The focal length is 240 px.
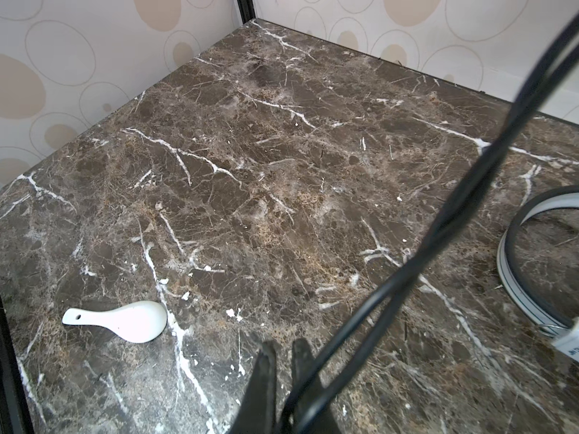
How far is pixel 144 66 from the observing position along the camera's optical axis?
0.571 meters

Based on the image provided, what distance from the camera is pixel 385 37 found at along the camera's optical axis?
0.479m

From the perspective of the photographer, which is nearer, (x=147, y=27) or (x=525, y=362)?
(x=525, y=362)

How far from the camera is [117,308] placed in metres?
0.292

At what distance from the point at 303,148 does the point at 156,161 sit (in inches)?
10.15

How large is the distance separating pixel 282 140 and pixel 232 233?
17.2 cm

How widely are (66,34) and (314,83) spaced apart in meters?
0.482

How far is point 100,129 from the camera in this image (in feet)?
1.612

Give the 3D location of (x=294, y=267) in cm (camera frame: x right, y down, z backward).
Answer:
(0.6, 5.8, -29.9)

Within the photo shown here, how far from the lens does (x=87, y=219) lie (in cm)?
38.2

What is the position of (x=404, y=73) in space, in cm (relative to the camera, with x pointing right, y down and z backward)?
(20.9, -24.3, -44.3)

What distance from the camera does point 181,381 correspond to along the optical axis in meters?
0.257

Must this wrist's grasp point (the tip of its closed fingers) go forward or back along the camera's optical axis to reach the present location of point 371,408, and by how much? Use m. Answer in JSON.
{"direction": "forward", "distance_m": 0.132}

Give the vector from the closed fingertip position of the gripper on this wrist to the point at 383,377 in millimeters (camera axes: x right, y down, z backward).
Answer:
(92, 94, -142)

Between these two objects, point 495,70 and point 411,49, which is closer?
point 495,70

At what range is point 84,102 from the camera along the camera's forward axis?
522 millimetres

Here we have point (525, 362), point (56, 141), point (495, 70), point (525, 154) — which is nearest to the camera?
point (525, 362)

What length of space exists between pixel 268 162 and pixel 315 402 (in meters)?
0.346

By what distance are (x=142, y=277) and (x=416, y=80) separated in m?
0.527

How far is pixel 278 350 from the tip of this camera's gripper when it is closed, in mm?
184

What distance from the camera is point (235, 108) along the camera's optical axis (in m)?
0.462

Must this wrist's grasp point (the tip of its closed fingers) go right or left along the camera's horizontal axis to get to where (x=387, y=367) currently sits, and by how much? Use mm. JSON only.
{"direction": "right", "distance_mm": 97}

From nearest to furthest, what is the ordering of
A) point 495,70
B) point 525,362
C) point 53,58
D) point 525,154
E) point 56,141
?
point 525,362
point 525,154
point 495,70
point 53,58
point 56,141

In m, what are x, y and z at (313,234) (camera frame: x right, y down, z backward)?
(0.030, 0.021, -0.316)

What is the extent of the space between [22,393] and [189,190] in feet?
0.948

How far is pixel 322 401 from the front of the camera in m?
0.064
